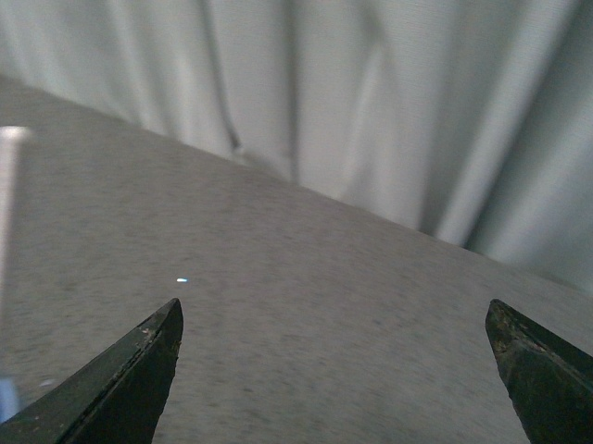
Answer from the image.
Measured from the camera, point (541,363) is 8 centimetres away.
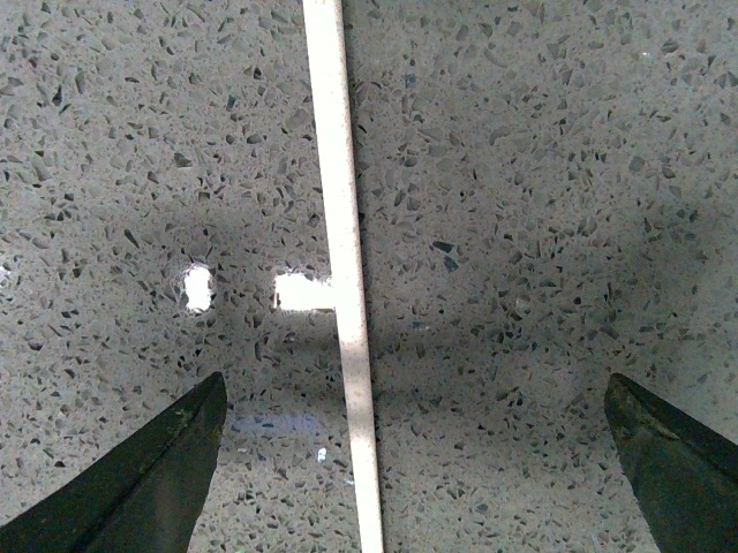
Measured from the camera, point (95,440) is 12 centimetres away.
